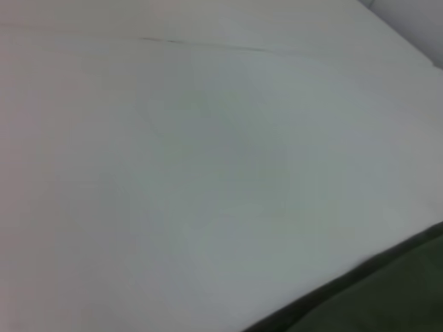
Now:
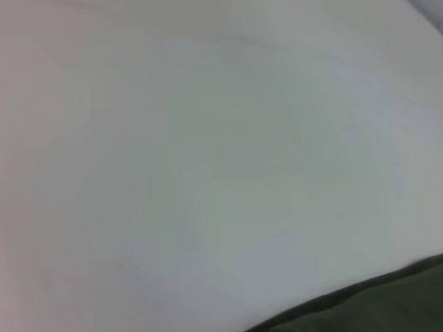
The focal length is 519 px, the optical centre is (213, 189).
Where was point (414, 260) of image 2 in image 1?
[362, 260]
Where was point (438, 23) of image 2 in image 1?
[368, 3]
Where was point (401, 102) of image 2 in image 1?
[336, 89]
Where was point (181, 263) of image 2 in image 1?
[90, 310]
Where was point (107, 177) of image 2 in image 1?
out of view
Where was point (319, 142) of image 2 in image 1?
[251, 142]
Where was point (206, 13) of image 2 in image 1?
[116, 15]
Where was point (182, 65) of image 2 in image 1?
[89, 75]
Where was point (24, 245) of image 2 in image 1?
out of view
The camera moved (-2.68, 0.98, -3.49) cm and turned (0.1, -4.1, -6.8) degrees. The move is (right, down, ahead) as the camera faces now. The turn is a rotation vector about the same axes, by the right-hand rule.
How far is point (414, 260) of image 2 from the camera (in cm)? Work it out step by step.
Same point in image 1: (362, 260)
Lens distortion: small
With the camera's turn undone = (362, 260) rotated by (-0.1, 4.1, 6.8) degrees = (393, 282)
Shift in y = 282 - 260 = 22 px
Pixels from centre = 282 - 189 = 93 px
Depth = (focal length × move down - pixels from centre × move ahead) / shift = (519 × 0.98 - 93 × (-3.49)) / 22 = (508.62 - (-324.57)) / 22 = 833.19 / 22 = 37.9 cm
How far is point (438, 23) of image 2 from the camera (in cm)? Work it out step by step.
Same point in image 1: (368, 3)
Lens distortion: small
With the camera's turn undone = (368, 3) rotated by (-0.1, 4.1, 6.8) degrees = (431, 22)
Shift in x = 431 - 438 = -7 px, too small to triangulate
Depth by eye ≈ 101.2 cm
